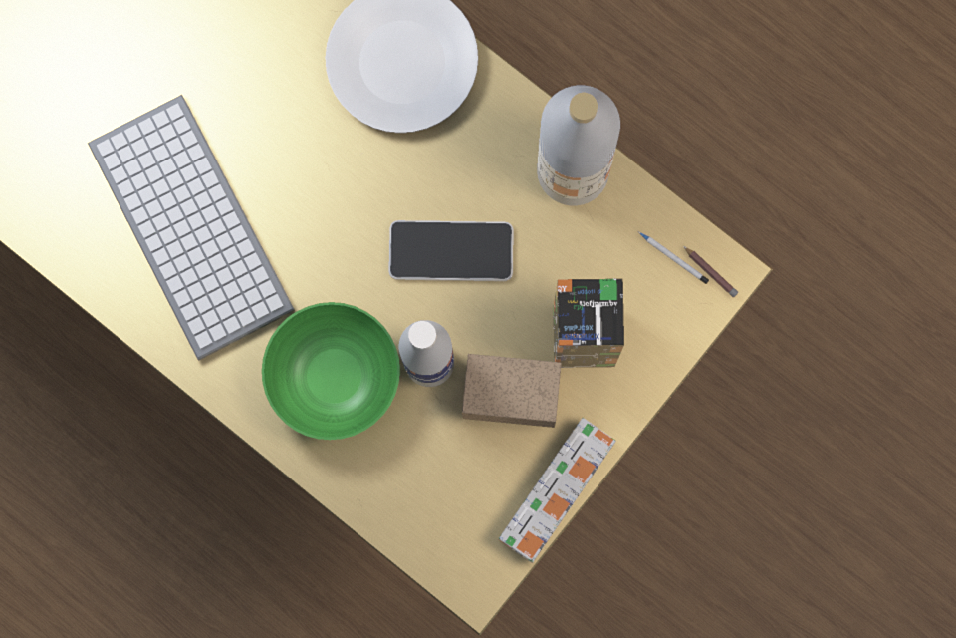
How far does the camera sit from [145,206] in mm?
2491

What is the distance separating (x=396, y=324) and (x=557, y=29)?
0.961 m

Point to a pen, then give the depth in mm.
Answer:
(675, 258), 2485 mm

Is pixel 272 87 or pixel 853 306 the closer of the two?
pixel 272 87

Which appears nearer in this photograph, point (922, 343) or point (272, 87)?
point (272, 87)

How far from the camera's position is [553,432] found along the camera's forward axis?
2.462m

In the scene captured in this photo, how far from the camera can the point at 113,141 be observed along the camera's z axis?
8.214 ft

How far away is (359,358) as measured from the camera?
2.473 m

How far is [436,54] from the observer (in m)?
2.529

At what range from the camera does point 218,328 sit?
8.096 ft

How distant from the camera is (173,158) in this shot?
2503mm

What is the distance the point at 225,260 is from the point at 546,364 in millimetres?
410

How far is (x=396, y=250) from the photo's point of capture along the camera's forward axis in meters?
2.489

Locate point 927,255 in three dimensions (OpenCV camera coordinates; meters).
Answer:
(0.705, -0.099, 3.231)

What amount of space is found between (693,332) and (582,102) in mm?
399

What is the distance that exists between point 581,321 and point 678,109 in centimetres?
106.2

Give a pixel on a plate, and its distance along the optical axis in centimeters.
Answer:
(401, 62), 252.8 centimeters

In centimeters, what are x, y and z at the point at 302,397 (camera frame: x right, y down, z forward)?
(-21.0, 9.3, 246.5)
